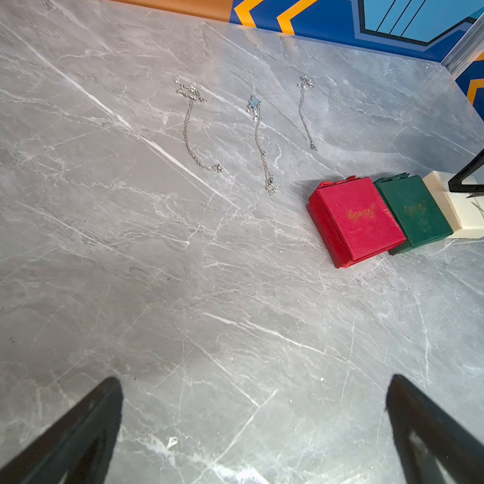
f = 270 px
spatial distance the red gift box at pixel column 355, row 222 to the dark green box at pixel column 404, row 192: 10cm
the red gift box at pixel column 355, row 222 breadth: 9cm
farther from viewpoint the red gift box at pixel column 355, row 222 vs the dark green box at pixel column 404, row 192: the dark green box
